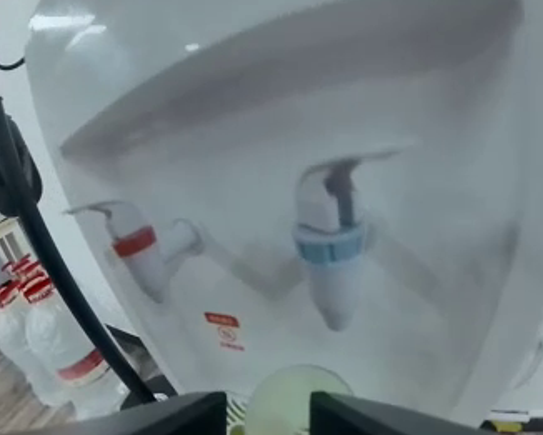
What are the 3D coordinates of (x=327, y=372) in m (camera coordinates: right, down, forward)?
(0.044, 0.115, 0.165)

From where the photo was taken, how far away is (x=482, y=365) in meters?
0.106

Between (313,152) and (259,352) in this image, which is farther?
(259,352)

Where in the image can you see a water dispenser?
(393, 95)

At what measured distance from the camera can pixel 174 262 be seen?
0.617 feet

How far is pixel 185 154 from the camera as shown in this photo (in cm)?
14.8

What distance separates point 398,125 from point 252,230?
0.309 feet

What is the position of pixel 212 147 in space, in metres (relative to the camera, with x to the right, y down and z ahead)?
(-0.032, -0.040, 0.140)

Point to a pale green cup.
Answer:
[293,404]

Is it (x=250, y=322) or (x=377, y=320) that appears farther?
(x=250, y=322)

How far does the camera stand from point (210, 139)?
5.43 inches

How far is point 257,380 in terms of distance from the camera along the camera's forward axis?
0.663ft

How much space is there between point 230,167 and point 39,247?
22.30 inches

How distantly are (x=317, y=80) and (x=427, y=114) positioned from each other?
4.7cm

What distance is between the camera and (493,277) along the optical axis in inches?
3.83

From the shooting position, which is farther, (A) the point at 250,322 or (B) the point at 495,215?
(A) the point at 250,322

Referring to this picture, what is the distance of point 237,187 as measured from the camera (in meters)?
0.143

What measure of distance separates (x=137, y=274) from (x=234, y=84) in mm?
112

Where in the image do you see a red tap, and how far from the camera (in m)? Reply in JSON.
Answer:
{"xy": [134, 244], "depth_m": 0.126}

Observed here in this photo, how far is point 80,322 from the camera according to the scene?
1.575 feet
